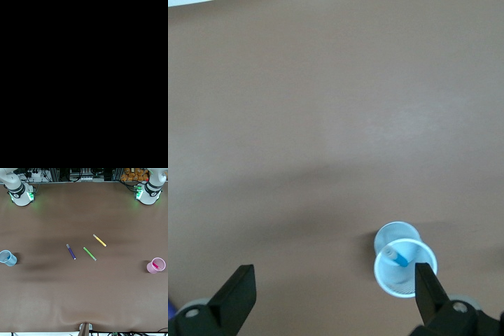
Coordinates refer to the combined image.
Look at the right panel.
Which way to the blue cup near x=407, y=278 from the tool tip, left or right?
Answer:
Right
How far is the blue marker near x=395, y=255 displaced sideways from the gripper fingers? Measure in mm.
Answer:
Right 89 mm
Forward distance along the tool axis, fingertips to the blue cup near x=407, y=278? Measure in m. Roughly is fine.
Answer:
0.25 m
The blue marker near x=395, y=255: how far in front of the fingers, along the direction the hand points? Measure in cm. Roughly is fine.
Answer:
30 cm
